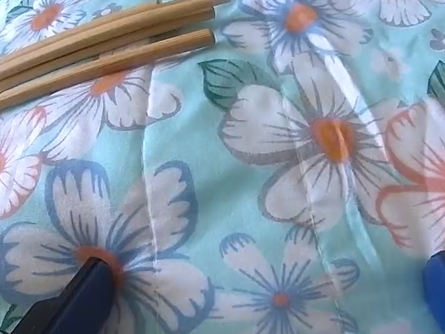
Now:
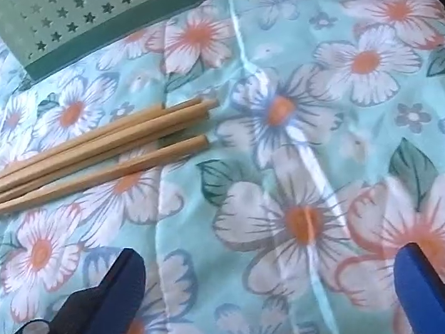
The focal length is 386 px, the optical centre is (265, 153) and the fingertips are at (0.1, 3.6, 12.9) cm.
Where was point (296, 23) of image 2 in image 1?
out of view
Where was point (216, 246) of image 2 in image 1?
[223, 157]
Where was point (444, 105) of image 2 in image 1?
out of view
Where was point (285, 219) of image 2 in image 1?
[311, 130]
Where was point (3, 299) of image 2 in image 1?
out of view
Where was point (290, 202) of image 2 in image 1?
[316, 112]
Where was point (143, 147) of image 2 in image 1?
[130, 45]
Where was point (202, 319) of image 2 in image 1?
[203, 254]
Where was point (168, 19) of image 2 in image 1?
out of view
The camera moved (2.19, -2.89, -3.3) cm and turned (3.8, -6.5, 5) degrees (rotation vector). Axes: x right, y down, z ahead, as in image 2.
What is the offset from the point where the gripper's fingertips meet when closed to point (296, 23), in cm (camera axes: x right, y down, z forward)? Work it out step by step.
Same point in image 1: out of view, so can't triangulate
Estimated depth ≈ 24.6 cm
Right of the camera ≈ 2.1 cm
Down from the camera ≈ -8.7 cm
From the fingertips = (right, down, depth) - fingertips = (2.1, -8.7, 24.6) - (0.1, 3.6, 12.9) = (2.0, -12.3, 11.7) cm
Between the fingers? no
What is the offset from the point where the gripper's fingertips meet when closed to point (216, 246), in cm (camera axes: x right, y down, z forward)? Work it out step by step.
Same point in image 1: (223, 157)
Lens distortion: small
Corrected for the turn = (223, 157) rotated by (-3.8, 6.5, -5) degrees = (268, 184)
Parallax in y = 184 - 246 = -62 px
Pixels from centre = 184 - 153 = 31 px
Depth = (focal length · move down - pixels from centre · move ahead) / parallax = (386 · (-2.89) - 31 · (-3.3)) / (-62) = (-1115.54 - (-102.3)) / (-62) = -1013.24 / (-62) = 16.3 cm
Right of the camera ≈ -2.2 cm
Down from the camera ≈ 4.1 cm
From the fingertips = (right, down, depth) - fingertips = (-2.2, 4.1, 16.3) - (0.1, 3.6, 12.9) = (-2.3, 0.5, 3.4) cm
Between the fingers? no
